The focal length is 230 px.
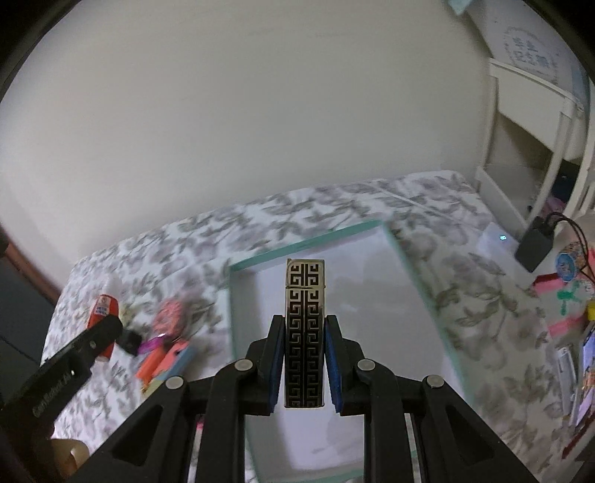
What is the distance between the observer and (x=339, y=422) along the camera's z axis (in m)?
0.194

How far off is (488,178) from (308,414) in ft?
1.853

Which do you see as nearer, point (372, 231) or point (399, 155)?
point (372, 231)

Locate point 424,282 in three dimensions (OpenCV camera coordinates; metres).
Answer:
(0.163, 0.028, 0.273)

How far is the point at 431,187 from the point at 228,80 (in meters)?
0.424

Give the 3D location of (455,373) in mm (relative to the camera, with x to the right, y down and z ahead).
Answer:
(168, 122, 186)

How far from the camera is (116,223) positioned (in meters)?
0.488

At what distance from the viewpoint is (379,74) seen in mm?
281

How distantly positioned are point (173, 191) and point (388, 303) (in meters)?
0.484

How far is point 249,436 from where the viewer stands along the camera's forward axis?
19.9cm

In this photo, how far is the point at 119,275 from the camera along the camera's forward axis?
1.369 ft

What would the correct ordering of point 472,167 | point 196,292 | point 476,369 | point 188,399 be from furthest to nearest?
point 472,167 → point 196,292 → point 476,369 → point 188,399

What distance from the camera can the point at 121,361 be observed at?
280 mm

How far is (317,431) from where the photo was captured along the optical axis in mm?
192

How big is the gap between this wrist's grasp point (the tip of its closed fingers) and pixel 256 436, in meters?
0.181

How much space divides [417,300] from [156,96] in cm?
55.3

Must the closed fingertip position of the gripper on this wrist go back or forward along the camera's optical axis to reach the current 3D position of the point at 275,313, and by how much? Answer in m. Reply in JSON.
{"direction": "forward", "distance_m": 0.159}

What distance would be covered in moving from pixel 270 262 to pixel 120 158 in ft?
1.444

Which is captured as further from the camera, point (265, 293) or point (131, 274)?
point (131, 274)

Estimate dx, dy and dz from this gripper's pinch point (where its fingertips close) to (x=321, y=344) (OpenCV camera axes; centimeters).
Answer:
(0.9, 0.4, -2.1)

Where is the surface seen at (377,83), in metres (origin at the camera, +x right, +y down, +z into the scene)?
(0.132, -0.313, 0.294)

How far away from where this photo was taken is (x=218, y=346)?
277 mm

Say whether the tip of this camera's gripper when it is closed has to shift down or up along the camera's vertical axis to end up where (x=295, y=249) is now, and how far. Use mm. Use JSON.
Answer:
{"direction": "up", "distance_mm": 54}

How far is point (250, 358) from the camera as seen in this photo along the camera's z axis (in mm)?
85

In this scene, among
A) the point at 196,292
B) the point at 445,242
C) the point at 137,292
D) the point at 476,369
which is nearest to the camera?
the point at 476,369

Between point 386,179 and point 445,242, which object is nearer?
point 445,242

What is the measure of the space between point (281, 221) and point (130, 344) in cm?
33.8
